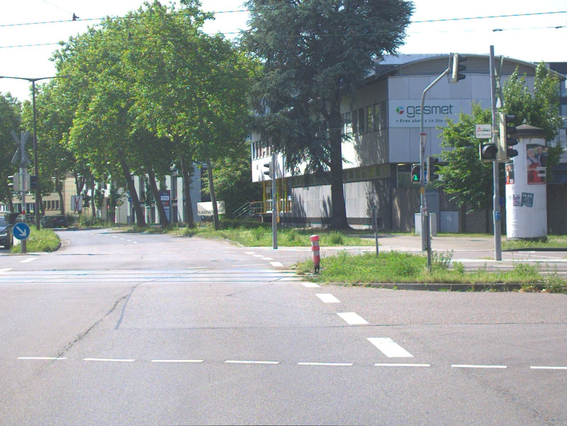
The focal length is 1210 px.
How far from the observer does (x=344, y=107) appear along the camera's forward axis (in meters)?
68.9

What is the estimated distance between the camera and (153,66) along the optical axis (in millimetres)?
63095

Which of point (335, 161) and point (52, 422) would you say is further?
point (335, 161)

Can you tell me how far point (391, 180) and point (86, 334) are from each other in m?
56.8

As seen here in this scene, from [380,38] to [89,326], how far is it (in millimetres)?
51371

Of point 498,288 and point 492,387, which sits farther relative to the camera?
point 498,288

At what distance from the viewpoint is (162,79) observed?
6354cm

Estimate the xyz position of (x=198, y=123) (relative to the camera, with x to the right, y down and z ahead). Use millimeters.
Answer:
(-4466, -4697, 64119)

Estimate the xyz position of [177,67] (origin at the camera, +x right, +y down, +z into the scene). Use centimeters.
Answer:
(-536, -730, 6148)

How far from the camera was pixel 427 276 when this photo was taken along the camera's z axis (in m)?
20.5

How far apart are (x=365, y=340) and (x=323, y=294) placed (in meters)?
6.17

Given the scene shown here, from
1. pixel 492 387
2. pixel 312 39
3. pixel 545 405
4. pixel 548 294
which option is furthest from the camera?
pixel 312 39

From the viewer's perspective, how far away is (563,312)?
16.1m

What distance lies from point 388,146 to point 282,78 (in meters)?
7.96

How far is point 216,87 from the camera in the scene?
202 ft

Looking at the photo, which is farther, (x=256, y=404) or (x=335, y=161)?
(x=335, y=161)

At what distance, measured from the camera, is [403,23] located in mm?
66873

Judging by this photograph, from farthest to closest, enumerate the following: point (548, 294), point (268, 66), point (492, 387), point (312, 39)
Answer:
point (312, 39) → point (268, 66) → point (548, 294) → point (492, 387)

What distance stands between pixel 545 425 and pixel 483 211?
174ft

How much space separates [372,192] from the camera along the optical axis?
7414 cm

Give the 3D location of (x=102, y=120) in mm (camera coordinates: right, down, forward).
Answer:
(-10986, -5539, 73334)

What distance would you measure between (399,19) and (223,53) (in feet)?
37.6

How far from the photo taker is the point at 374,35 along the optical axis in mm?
64565
